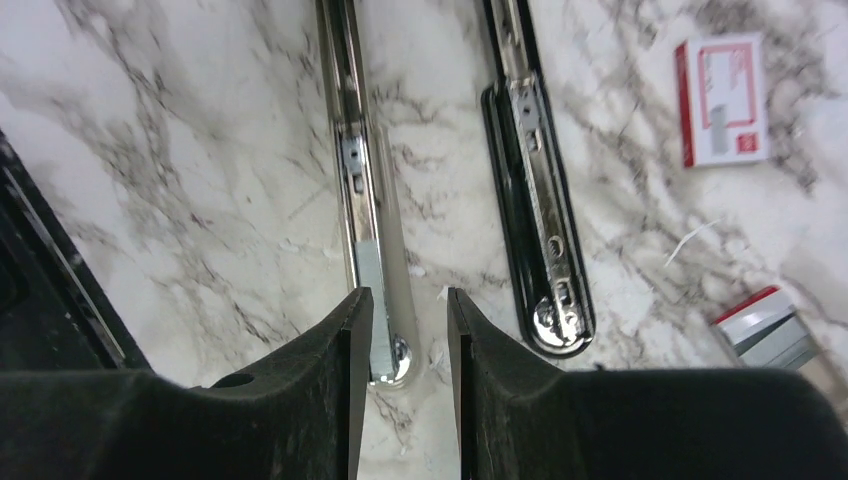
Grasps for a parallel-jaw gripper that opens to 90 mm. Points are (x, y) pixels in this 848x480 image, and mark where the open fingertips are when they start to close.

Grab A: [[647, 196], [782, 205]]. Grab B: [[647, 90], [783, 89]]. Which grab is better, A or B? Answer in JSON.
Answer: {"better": "B", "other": "misses"}

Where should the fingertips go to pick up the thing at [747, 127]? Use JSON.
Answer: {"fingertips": [[661, 109], [775, 100]]}

